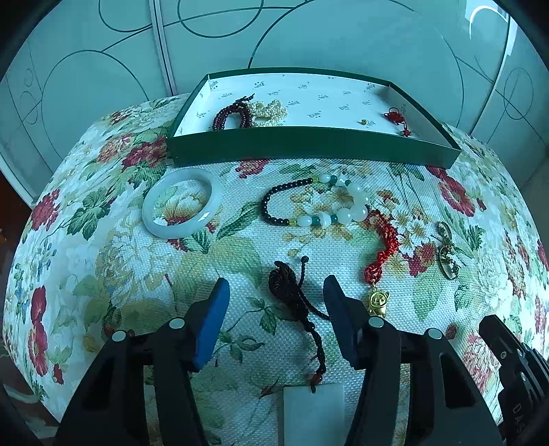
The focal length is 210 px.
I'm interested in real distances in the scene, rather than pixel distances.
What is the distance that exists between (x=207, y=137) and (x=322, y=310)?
0.16m

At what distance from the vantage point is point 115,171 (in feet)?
0.62

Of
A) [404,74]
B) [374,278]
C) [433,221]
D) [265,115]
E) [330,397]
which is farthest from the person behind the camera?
[404,74]

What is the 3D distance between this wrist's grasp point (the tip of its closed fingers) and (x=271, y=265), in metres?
0.01

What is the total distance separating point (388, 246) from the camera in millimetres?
136

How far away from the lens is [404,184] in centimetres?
17.9

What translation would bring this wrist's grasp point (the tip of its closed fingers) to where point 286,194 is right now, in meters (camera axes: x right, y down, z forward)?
(0.008, -0.063, 0.037)

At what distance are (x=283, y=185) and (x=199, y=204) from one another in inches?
2.74

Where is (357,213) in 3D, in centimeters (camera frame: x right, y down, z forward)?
(6.0, -1.2, 14.8)

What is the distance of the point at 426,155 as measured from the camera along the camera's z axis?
0.598 feet

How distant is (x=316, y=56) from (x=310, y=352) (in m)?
0.41

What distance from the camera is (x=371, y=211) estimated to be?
0.16 metres

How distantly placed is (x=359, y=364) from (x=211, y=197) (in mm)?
140

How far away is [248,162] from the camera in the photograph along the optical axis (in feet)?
0.61

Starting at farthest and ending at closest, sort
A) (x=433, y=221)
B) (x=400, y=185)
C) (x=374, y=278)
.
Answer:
(x=400, y=185), (x=433, y=221), (x=374, y=278)

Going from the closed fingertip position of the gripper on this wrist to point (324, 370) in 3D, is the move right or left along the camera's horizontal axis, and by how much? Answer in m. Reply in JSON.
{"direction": "right", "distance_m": 0.027}

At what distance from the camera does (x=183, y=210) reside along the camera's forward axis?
0.16m

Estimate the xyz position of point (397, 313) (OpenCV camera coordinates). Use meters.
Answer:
(0.080, 0.056, 0.116)

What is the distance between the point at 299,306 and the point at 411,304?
81 mm

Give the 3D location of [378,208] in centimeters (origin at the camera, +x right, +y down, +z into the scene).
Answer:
(8.5, -1.7, 16.1)

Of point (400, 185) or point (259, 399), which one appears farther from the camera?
point (400, 185)

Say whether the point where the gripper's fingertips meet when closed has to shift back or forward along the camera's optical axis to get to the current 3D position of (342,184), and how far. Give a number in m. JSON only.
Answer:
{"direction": "forward", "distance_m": 0.039}

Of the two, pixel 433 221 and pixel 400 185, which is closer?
pixel 433 221

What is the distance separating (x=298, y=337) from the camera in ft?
0.36

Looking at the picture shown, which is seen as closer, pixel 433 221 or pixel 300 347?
pixel 300 347

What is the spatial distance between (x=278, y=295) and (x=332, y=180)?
106mm

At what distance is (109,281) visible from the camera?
12.2cm
